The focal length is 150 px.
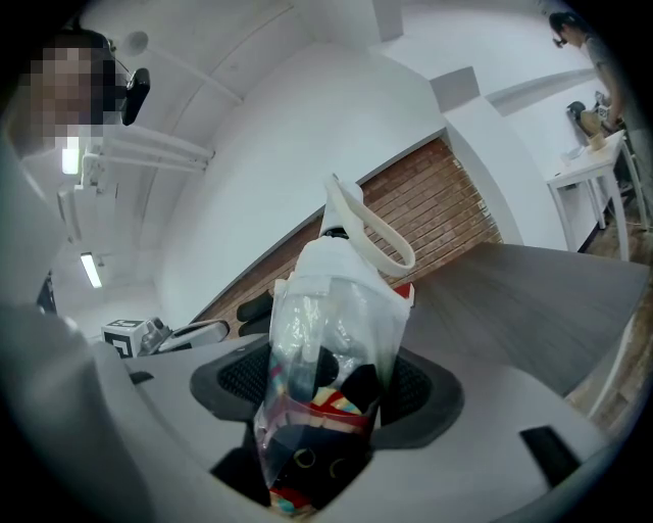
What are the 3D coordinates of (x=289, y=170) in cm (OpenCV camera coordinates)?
(-26.9, -65.2, 100.5)

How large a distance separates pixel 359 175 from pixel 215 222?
1.440 meters

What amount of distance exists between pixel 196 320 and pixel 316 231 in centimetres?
250.3

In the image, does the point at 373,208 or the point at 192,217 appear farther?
the point at 192,217

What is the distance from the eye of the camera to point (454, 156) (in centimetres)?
72.5

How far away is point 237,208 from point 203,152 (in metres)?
0.907

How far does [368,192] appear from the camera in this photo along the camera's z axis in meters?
0.974

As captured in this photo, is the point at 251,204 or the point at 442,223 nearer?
the point at 442,223

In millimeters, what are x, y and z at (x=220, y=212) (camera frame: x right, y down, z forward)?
(-1047, -467, 1318)

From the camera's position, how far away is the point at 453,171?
75.0 cm

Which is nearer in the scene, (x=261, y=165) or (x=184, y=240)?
(x=261, y=165)

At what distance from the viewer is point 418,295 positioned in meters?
0.626

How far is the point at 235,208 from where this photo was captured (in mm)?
1238

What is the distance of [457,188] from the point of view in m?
0.760

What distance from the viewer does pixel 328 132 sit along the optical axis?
86.8 centimetres

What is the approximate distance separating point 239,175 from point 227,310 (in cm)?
157.5

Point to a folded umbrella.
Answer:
(332, 306)

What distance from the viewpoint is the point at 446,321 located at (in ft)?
1.197
